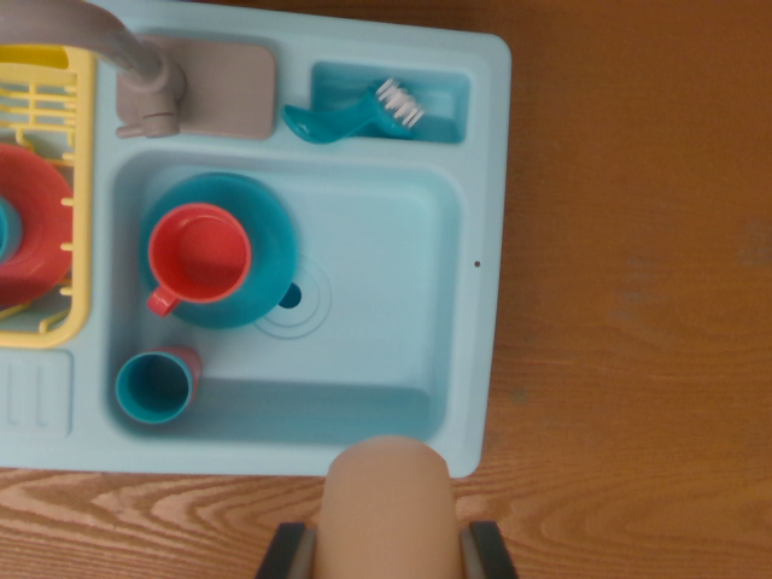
Judging by the image, how wide do you think the red cup at (199, 252) is?
Answer: I'd estimate 6.4 cm.
